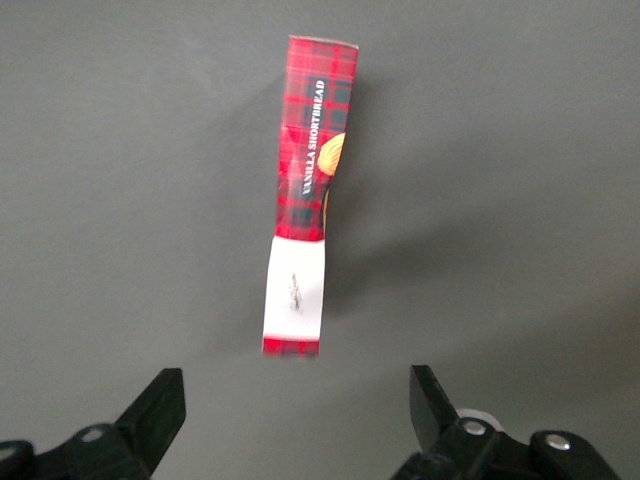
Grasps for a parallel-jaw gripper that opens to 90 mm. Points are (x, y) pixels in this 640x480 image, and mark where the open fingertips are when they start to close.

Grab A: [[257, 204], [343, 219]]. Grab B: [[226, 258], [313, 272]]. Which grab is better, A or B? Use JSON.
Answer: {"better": "A", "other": "finger_hits_object"}

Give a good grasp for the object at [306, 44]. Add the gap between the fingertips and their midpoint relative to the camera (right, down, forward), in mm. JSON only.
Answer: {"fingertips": [[262, 204], [340, 213]], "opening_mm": 55, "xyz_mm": [-15, -26, 274]}

